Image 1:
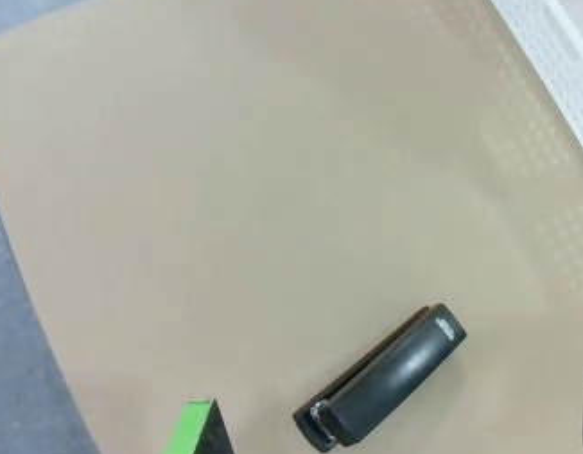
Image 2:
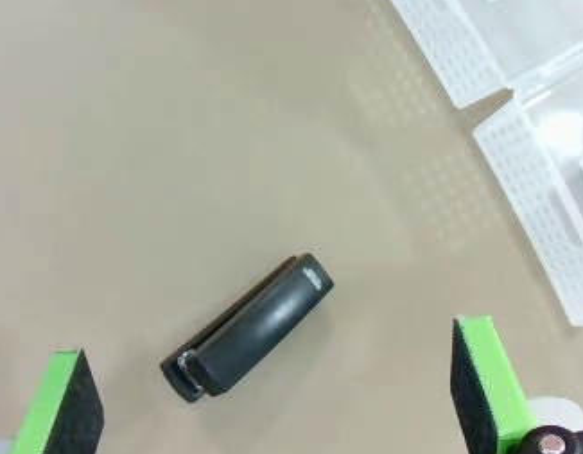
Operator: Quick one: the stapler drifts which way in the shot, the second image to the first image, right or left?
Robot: Right.
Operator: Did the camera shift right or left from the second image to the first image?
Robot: Left.
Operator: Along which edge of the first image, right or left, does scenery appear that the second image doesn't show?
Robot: Left.
